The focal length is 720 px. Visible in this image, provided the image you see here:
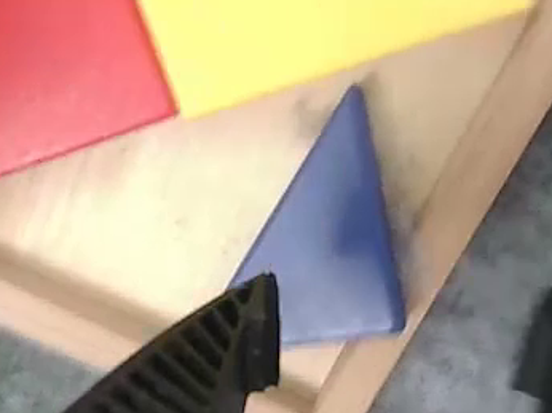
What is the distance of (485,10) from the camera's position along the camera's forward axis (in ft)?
0.447

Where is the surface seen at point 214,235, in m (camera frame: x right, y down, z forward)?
(-0.014, 0.006, 0.165)

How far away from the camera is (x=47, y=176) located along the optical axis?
16.4cm

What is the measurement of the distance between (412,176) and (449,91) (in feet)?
0.065

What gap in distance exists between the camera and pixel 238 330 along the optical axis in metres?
0.113

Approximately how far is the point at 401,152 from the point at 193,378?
0.238 feet

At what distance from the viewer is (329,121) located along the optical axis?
0.480 ft

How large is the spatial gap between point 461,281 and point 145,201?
0.241 ft

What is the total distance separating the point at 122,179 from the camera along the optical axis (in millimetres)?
163

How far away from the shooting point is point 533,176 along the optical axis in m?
0.153

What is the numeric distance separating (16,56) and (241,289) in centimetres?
6.9

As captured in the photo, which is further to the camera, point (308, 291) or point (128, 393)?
point (308, 291)

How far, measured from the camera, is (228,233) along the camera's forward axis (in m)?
0.165

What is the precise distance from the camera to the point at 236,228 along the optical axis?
0.164 metres

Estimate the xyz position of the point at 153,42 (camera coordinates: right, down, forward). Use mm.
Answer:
(-24, -32, 143)

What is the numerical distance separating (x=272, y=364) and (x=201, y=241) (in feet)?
0.172

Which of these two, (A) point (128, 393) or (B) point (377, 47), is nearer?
(A) point (128, 393)

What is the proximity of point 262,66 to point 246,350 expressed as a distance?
0.057 m

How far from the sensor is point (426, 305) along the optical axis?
16.0 cm

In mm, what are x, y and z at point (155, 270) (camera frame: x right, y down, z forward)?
(-28, 15, 169)
